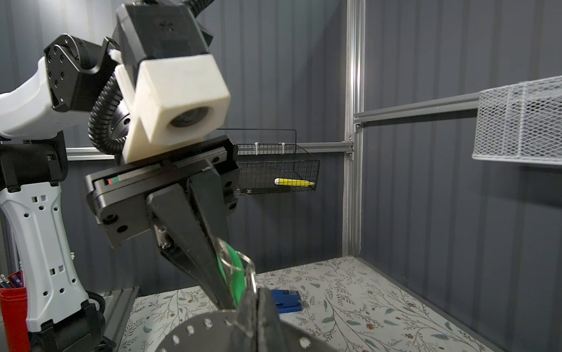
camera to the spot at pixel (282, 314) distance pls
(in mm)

563

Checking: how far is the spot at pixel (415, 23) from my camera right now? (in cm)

63.6

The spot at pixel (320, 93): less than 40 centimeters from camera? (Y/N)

N

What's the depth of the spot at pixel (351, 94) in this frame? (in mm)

831

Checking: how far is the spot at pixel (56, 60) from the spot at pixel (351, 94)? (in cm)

80.0

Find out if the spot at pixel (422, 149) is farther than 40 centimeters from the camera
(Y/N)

Y

